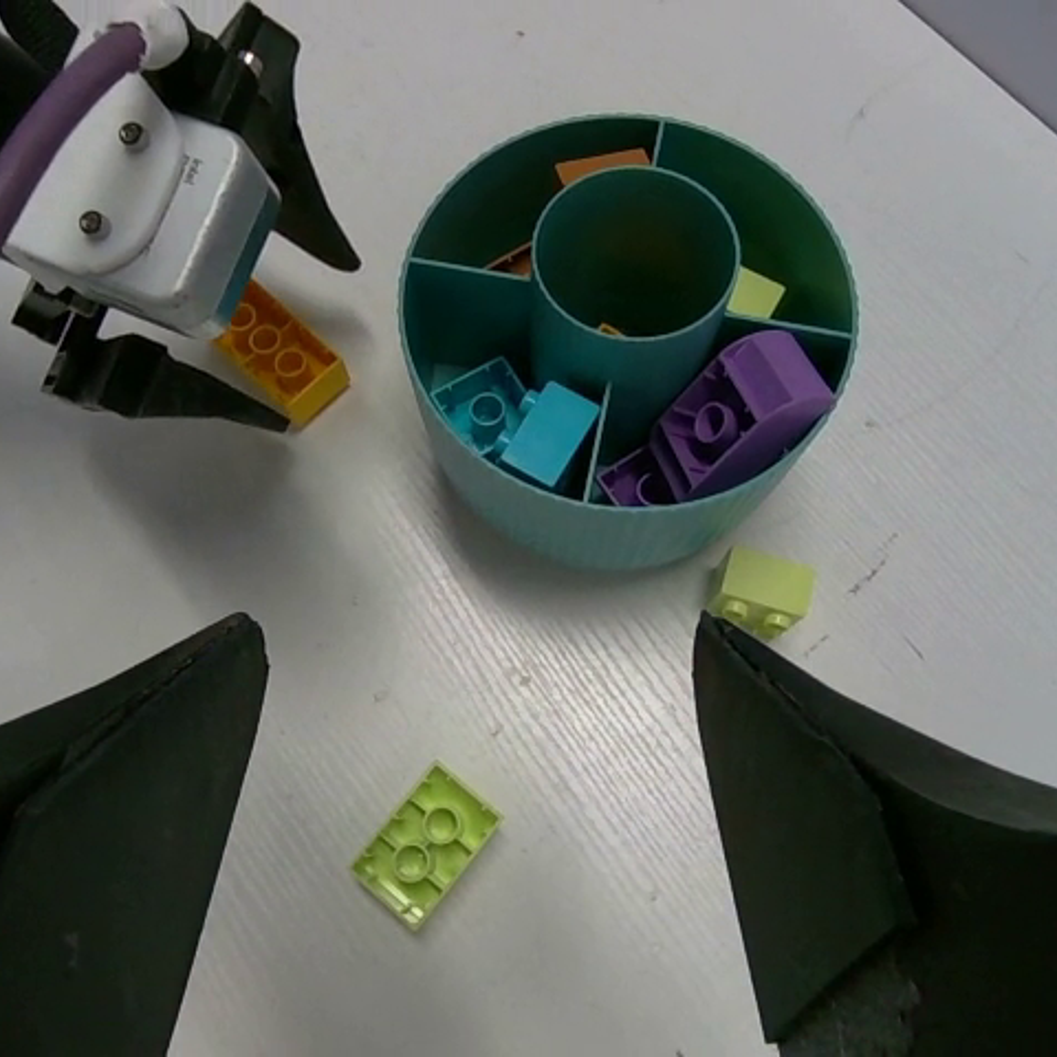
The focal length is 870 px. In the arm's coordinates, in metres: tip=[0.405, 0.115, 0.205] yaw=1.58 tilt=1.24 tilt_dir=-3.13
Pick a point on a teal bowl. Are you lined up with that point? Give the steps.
Teal bowl: pixel (472, 313)
Spot straight below the gripper: (493, 759)
Offset right in the picture ≈ -0.010 m
Offset up in the picture ≈ 0.144 m
Picture right, in the arm's axes = (cos(yaw), sin(yaw)) = (cos(1.58), sin(1.58)) = (-0.009, 1.000)
Picture up, in the arm's axes = (-sin(yaw), cos(yaw)) = (-1.000, -0.009)
Move = offset right · picture right + offset up · picture up = -0.010 · (-0.009, 1.000) + 0.144 · (-1.000, -0.009) = (-0.144, -0.011) m
New position = tip + move = (0.405, 0.115) + (-0.144, -0.011) = (0.261, 0.104) m
Length of the move = √((-0.144)² + (-0.011)²) = 0.144 m
Lined up (within 0.02 m)? 0.144 ≥ 0.02, so no
